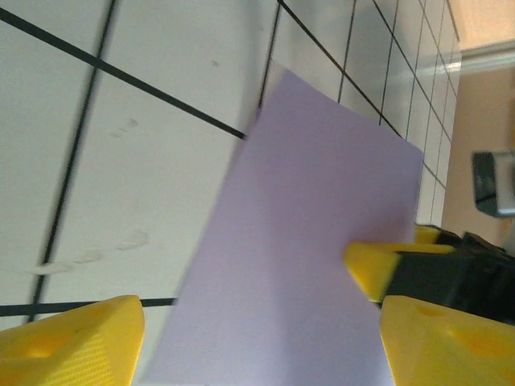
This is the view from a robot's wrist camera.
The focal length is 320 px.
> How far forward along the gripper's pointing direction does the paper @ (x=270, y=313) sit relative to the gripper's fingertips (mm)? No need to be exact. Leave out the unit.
93
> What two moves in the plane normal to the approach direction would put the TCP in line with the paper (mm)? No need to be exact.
right: 8, down: 101
